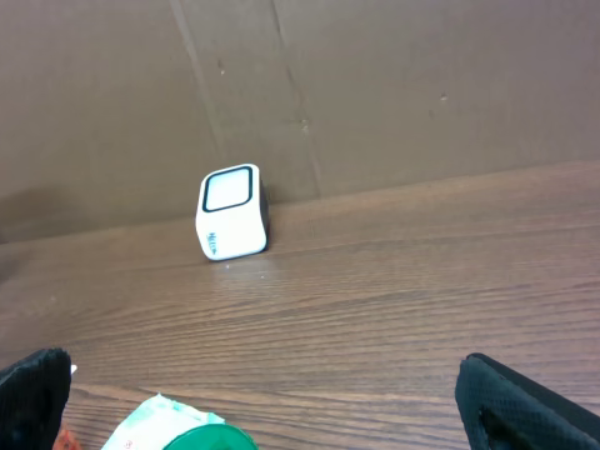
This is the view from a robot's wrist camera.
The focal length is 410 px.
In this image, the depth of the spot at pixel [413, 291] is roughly 39.6 cm.
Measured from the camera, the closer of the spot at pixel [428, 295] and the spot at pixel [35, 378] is the spot at pixel [35, 378].
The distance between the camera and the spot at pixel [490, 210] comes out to 49.2 cm.
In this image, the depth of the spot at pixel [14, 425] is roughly 7.3 cm.
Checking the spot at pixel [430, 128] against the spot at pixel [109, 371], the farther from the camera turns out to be the spot at pixel [430, 128].
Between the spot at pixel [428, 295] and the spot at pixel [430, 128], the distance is 27.6 cm.
